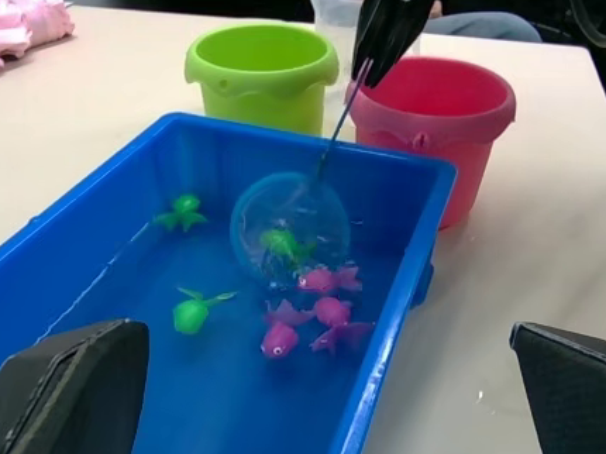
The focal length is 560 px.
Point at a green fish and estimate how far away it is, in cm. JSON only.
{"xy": [183, 213], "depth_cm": 37.9}
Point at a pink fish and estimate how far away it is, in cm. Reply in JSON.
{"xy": [324, 281], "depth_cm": 32.9}
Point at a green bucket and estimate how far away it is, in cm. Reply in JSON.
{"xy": [265, 75], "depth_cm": 36.6}
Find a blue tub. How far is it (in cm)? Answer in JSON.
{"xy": [250, 436], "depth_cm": 25.9}
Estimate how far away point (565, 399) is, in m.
0.084
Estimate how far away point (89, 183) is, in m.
0.310
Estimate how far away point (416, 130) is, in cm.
32.2
